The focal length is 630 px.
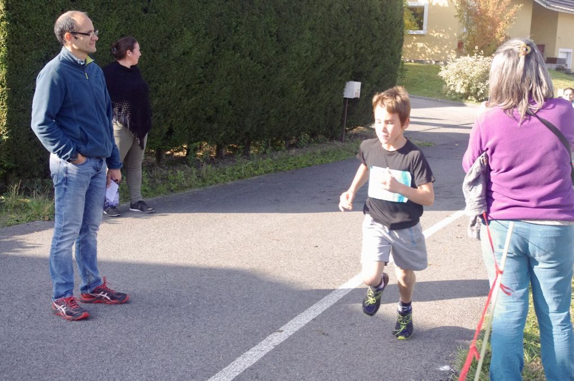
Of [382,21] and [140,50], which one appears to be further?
[382,21]

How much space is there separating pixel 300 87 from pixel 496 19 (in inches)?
885

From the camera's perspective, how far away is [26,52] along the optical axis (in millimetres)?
7387

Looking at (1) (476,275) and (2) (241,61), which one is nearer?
(1) (476,275)

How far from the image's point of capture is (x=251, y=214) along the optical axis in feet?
26.1

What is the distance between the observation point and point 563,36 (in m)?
39.0

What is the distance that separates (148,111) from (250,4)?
3.84 meters

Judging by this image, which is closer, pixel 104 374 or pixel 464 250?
pixel 104 374

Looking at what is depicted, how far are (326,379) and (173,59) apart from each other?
21.4 feet

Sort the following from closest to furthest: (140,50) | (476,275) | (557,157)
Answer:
(557,157) → (476,275) → (140,50)

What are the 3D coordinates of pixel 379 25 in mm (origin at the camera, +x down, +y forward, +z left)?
(-3852, 14641, -2149)

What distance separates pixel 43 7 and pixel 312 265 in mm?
4514

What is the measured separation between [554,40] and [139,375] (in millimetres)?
40607

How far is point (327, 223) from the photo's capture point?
7641mm

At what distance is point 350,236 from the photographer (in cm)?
714

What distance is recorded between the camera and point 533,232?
129 inches

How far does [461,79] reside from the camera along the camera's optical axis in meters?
27.3

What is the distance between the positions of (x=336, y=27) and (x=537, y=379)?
33.4 feet

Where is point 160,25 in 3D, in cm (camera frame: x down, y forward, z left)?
(-238, 900, 182)

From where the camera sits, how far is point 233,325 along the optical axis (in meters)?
4.62

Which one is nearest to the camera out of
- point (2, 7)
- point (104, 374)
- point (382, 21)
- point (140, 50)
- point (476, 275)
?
point (104, 374)

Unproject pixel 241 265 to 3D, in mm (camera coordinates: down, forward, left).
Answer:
(720, 5988, 433)

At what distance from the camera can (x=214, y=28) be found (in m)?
9.90
